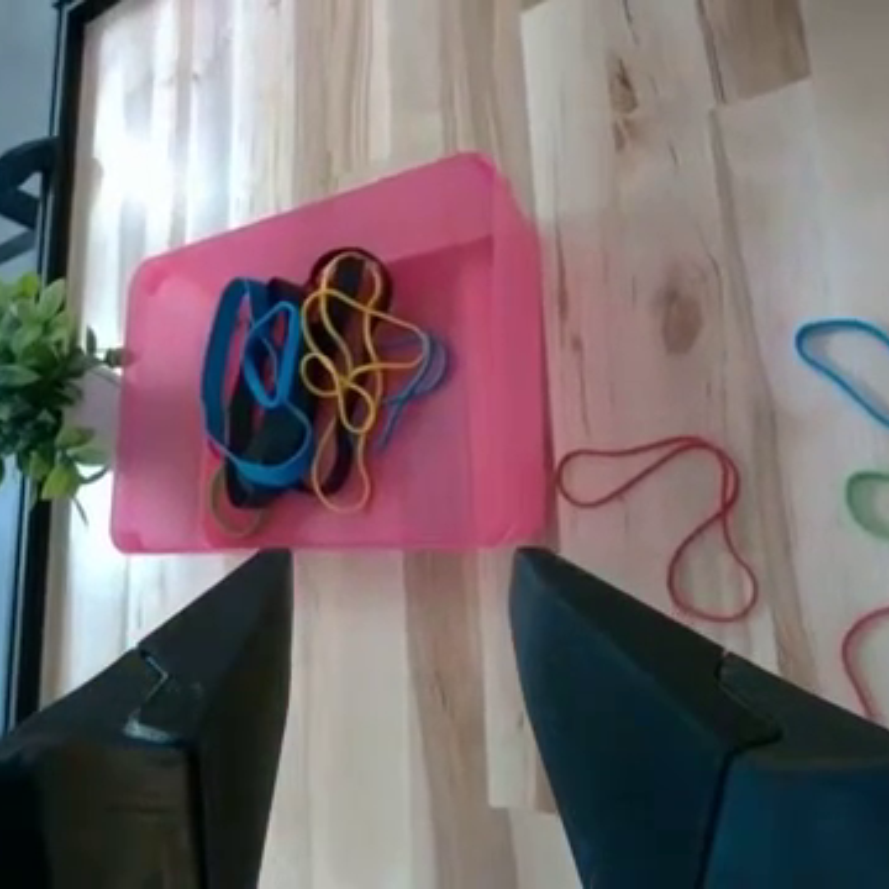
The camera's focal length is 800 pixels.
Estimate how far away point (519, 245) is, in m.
0.38
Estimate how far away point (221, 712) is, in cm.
6.5
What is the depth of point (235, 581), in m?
0.09
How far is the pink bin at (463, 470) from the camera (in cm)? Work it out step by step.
Real size ≈ 19.1 cm
Edge pixels: (327, 200), (331, 545)
Size in the image = √((331 − 327)² + (545 − 200)²) = 345 px
Distance from the camera = focal length × real size / size in the image = 800 × 19.1 / 345 = 44.3 cm
